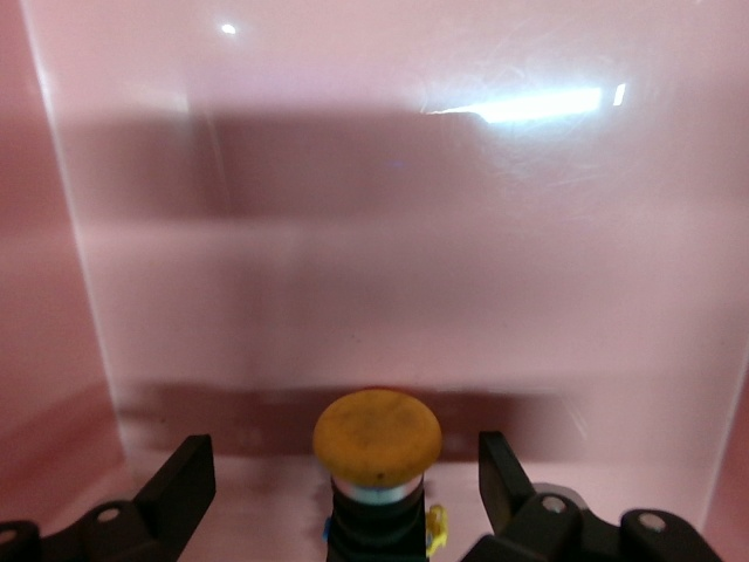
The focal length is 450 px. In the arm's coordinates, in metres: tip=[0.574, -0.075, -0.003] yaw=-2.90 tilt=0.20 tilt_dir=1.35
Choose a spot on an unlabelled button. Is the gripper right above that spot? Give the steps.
Unlabelled button: at (377, 451)
Where the gripper would land: (347, 447)
Error right in the picture ≈ 0.013 m
Error up in the picture ≈ 0.018 m
Picture right, in the arm's axes = (cos(yaw), sin(yaw)) = (cos(-2.90), sin(-2.90)) = (-0.971, -0.239)
Picture up, in the arm's axes = (-sin(yaw), cos(yaw)) = (0.239, -0.971)
Move = error right · picture right + error up · picture up = 0.013 · (-0.971, -0.239) + 0.018 · (0.239, -0.971) = (-0.008, -0.021) m
Goal = tip + move = (0.574, -0.075) + (-0.008, -0.021) = (0.566, -0.096) m
Distance to move = √((-0.008)² + (-0.021)²) = 0.022 m
Lined up (within 0.02 m)? 0.022 ≥ 0.02, so no
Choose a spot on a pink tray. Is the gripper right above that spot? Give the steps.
Pink tray: at (375, 177)
Where the gripper would land: (347, 447)
Error right in the picture ≈ 0.011 m
Error up in the picture ≈ 0.096 m
Picture right, in the arm's axes = (cos(yaw), sin(yaw)) = (cos(-2.90), sin(-2.90)) = (-0.971, -0.239)
Picture up, in the arm's axes = (-sin(yaw), cos(yaw)) = (0.239, -0.971)
Move = error right · picture right + error up · picture up = 0.011 · (-0.971, -0.239) + 0.096 · (0.239, -0.971) = (0.012, -0.096) m
Goal = tip + move = (0.574, -0.075) + (0.012, -0.096) = (0.586, -0.171) m
Distance to move = √(0.012² + (-0.096)²) = 0.097 m
Lined up (within 0.02 m)? 0.097 ≥ 0.02, so no
